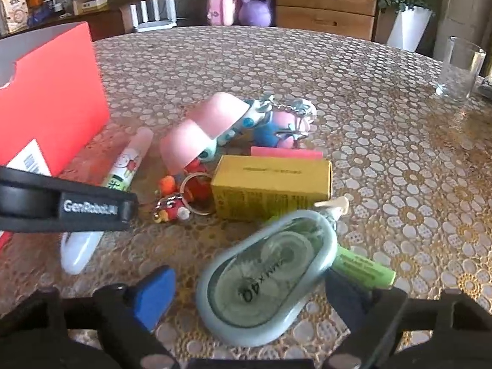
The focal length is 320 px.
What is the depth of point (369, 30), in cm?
135.8
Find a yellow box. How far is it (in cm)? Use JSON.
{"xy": [274, 185], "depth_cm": 17.9}
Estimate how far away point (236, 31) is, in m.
0.49
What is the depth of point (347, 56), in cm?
41.7
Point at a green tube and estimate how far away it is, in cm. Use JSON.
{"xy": [364, 269], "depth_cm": 16.0}
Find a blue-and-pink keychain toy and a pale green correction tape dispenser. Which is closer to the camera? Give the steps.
Blue-and-pink keychain toy: at (280, 117), depth ≈ 23.4 cm
Pale green correction tape dispenser: at (272, 277), depth ≈ 12.9 cm
Depths: 12.9 < 23.4
Closer to the camera: pale green correction tape dispenser
